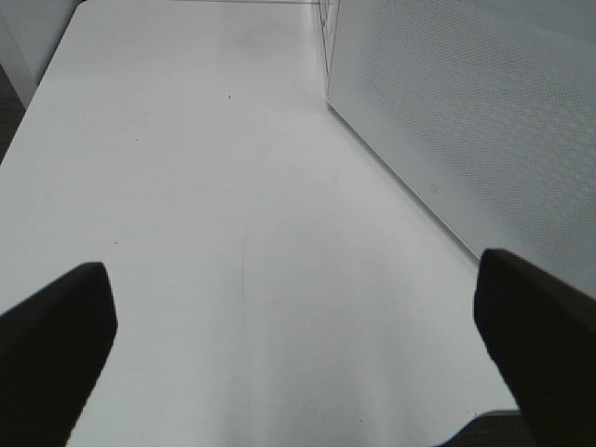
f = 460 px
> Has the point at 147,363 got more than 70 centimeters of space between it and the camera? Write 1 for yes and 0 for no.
0
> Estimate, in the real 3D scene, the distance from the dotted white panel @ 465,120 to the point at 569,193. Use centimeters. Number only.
9.2
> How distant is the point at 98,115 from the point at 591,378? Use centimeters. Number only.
53.3
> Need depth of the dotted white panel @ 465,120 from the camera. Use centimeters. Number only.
35.5
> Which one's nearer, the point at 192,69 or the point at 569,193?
point at 569,193
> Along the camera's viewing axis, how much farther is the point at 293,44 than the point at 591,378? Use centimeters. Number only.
54.3
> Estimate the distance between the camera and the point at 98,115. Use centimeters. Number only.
52.0
